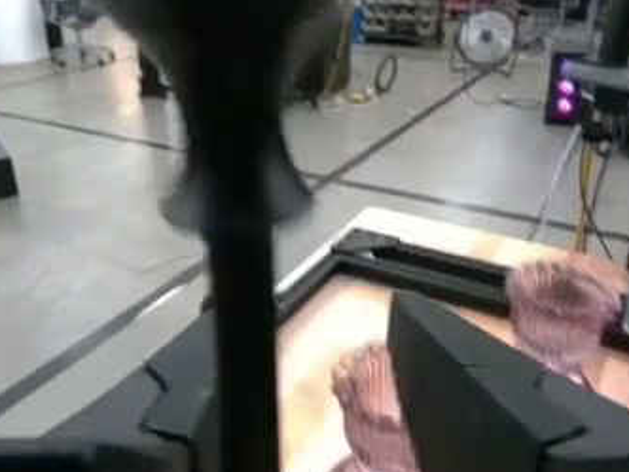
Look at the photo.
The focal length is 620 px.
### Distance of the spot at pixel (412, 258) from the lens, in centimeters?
65.2

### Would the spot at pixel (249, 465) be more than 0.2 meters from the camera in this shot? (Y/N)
N.

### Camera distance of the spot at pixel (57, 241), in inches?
83.2

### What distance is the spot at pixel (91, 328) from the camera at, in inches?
66.0

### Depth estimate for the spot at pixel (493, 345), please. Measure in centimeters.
8.5

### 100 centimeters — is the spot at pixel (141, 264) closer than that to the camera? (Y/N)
N.

